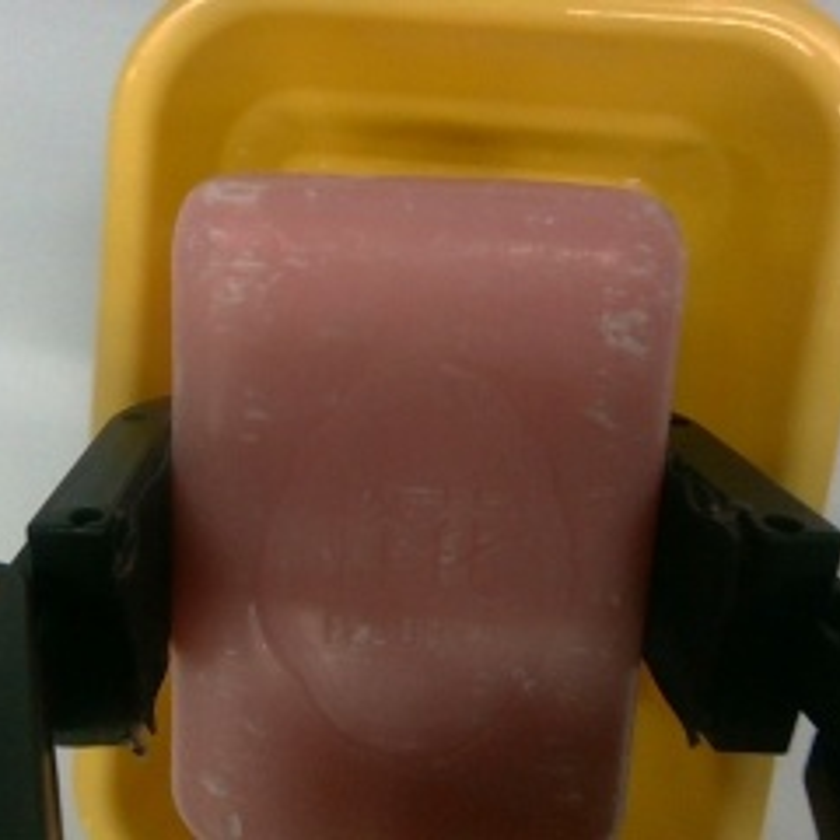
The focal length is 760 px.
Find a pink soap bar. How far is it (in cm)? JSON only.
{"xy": [428, 323], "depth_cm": 6.5}
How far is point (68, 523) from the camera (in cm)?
6.7
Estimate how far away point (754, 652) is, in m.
0.07
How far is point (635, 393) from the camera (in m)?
0.07
